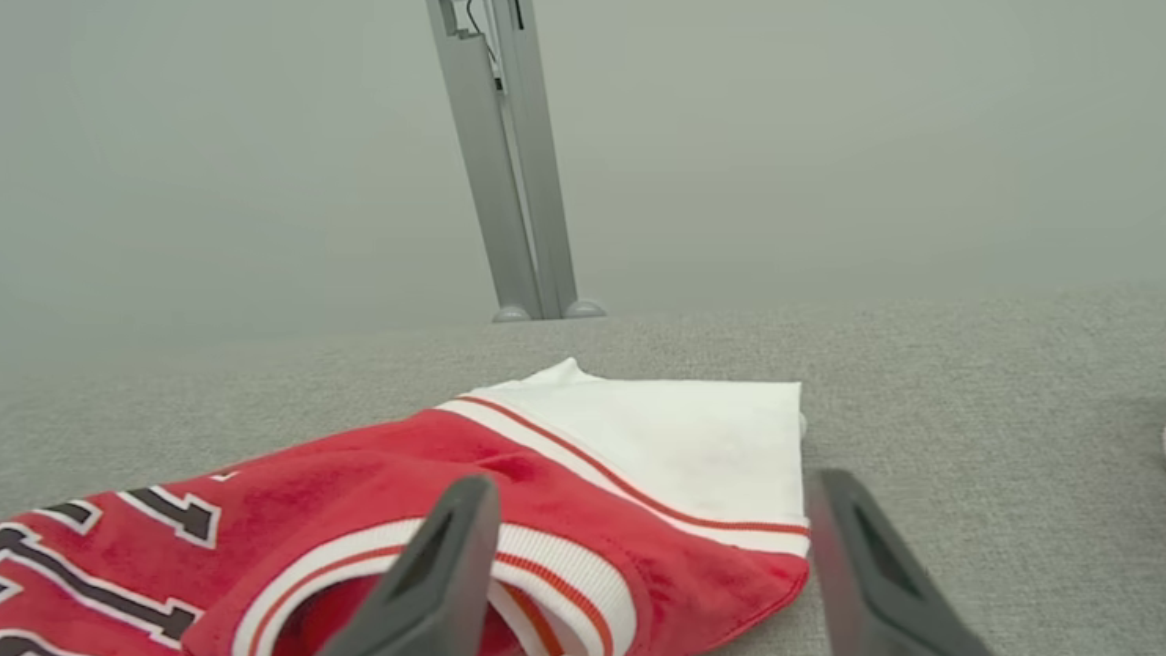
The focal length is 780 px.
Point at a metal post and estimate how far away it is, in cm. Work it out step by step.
Pixel: (483, 114)
Edges: (450, 102), (544, 84)
Size in pixels = sqrt((544 - 450)^2 + (102 - 84)^2) = 96 px
Actual size ≈ 7.8 cm
Distance from the camera = focal length * actual size / size in pixels = 780 * 7.8 / 96 = 63.4 cm
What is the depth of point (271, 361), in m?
0.401
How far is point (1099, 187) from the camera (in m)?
0.611
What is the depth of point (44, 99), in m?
0.646
